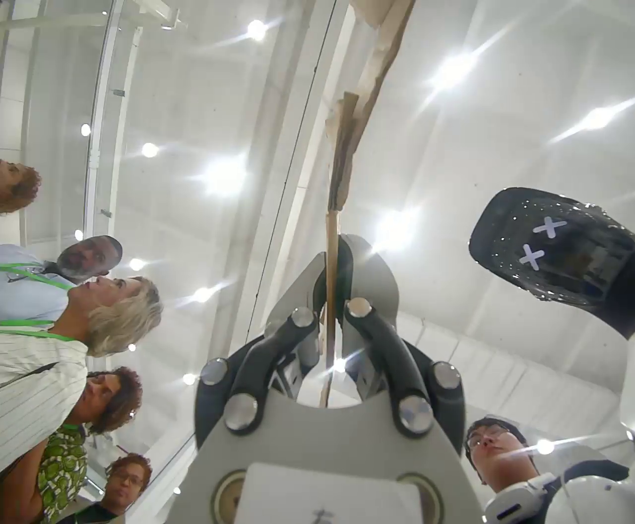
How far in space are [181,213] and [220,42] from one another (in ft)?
8.88

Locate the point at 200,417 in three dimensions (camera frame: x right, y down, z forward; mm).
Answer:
(-34, 45, 60)

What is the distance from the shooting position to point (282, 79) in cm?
374.4

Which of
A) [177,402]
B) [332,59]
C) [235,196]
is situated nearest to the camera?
[332,59]

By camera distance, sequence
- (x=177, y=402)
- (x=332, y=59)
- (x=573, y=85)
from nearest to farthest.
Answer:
1. (x=573, y=85)
2. (x=332, y=59)
3. (x=177, y=402)

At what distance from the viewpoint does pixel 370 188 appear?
4067mm

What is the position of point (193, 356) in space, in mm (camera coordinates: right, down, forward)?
(-3011, 2415, 5102)

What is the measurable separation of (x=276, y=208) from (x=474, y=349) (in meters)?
4.63

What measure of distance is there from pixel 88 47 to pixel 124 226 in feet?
8.83

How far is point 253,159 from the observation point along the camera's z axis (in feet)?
13.40

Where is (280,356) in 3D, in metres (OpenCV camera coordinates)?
(-0.015, 0.033, 0.073)

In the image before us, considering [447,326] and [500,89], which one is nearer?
[500,89]

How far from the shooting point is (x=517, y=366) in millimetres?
4468

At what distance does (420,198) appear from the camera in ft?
12.48

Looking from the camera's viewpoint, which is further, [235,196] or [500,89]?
[235,196]

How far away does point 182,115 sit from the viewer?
140.55 inches

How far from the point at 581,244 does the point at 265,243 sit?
4.65 metres

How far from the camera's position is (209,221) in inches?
168.76

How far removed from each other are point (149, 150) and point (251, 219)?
1983 mm

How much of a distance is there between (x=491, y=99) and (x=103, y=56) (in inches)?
211.31

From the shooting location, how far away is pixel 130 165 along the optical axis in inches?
144.14

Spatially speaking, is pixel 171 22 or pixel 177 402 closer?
pixel 171 22

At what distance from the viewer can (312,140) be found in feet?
13.31
